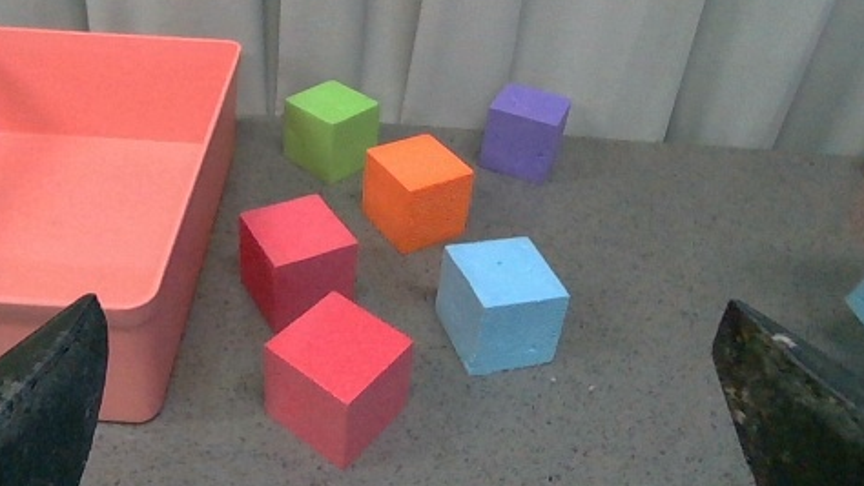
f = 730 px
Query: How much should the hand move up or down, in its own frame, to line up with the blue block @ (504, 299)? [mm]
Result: Down by 207 mm.
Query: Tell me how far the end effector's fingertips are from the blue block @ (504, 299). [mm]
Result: 349 mm.
